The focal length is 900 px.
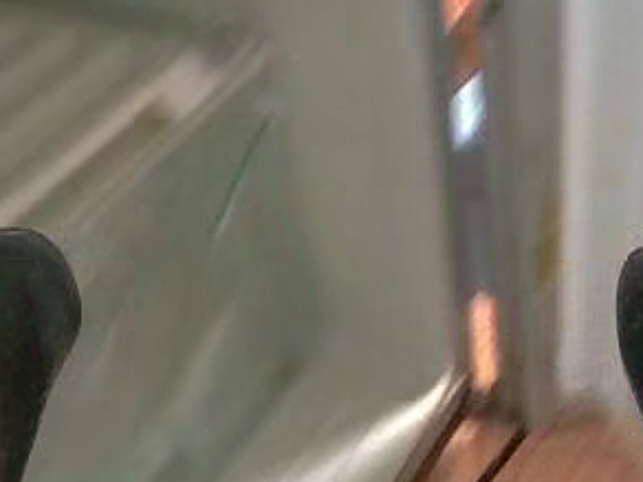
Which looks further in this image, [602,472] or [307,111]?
[602,472]

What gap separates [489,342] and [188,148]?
21.7 cm

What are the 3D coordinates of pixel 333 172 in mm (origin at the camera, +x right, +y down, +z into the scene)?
(6, -36, 471)

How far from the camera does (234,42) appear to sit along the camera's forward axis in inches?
16.77

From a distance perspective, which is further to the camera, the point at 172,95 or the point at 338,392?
the point at 338,392

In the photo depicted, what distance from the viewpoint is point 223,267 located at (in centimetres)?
47.4

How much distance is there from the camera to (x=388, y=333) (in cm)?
54.4

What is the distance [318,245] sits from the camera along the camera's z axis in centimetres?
52.2

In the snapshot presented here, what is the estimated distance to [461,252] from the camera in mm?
477

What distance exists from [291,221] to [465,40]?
0.165 m

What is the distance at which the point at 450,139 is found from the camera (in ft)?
1.401

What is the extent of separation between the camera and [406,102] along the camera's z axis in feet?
1.358

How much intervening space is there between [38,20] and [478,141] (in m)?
0.222

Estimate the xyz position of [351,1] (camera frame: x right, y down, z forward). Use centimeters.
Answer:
(1.3, -10.5, 38.8)

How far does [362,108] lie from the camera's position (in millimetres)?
430

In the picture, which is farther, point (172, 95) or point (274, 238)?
point (274, 238)

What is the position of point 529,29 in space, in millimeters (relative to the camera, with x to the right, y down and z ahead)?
(83, -84, 357)

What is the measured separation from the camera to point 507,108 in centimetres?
39.1

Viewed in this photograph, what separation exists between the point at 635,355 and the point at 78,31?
0.369 metres

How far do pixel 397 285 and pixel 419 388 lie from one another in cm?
7.8

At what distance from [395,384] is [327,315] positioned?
0.060 meters
